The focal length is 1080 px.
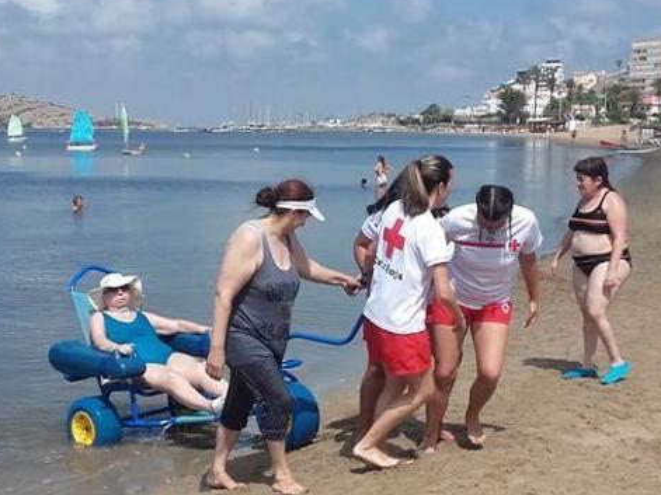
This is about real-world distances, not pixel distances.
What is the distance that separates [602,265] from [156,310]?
24.3ft

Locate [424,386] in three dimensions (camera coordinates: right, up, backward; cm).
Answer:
(50, -75, -582)

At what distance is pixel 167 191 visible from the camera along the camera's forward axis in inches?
1660

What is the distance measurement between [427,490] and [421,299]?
969mm

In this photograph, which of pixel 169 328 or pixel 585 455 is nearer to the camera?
pixel 585 455

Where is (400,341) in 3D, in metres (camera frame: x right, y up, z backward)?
(0.36, -0.49, -5.59)

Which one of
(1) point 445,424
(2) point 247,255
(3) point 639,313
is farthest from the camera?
(3) point 639,313

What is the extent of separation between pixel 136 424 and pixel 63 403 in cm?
161

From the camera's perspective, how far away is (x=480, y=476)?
18.6ft

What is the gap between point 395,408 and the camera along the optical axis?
5803 mm

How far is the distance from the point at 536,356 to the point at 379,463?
3924mm

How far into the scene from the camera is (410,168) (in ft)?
18.3

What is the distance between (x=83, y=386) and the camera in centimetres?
940

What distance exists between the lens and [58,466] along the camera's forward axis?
716 centimetres

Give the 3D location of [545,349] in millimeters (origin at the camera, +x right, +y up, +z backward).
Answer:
(1950, -934, -9930)

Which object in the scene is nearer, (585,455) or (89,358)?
(585,455)

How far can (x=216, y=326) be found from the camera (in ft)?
17.5

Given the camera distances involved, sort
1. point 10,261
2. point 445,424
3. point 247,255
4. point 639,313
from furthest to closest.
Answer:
1. point 10,261
2. point 639,313
3. point 445,424
4. point 247,255

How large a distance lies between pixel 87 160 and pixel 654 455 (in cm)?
7298

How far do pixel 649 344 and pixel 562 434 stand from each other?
333 centimetres

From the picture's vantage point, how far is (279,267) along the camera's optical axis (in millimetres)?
5427

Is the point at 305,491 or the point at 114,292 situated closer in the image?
the point at 305,491

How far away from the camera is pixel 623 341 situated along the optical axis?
31.9 ft
